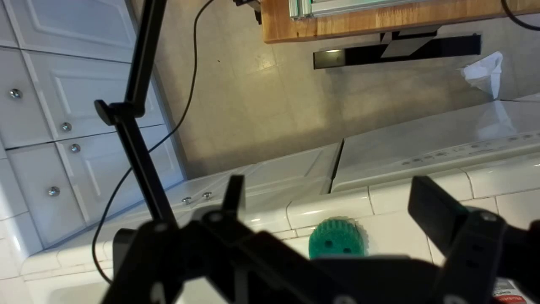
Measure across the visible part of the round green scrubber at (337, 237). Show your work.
Physical size ≈ 9.1 cm
Endpoints: (309, 239), (360, 236)
Apparent size = √((360 − 309)² + (239 − 236)²) = 51 px
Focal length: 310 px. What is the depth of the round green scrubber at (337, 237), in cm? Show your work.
Distance = focal length × physical size / apparent size = 310 × 9.1 / 51 = 55.3 cm
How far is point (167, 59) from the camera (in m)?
1.73
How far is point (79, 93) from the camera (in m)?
1.25
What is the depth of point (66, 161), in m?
1.13
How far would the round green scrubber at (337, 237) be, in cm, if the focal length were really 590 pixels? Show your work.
Distance = focal length × physical size / apparent size = 590 × 9.1 / 51 = 105.3 cm
